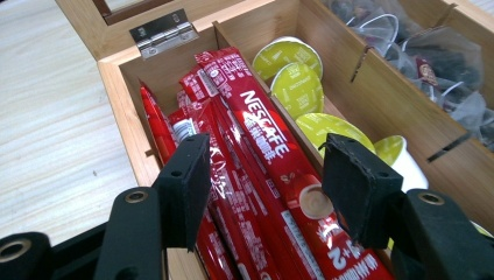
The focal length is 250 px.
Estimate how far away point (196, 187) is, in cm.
7.7
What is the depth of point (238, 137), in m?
0.127
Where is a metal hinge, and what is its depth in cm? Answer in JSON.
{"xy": [160, 33], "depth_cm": 16.7}
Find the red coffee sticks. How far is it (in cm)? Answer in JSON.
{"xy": [262, 169], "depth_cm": 12.1}
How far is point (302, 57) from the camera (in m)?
0.181
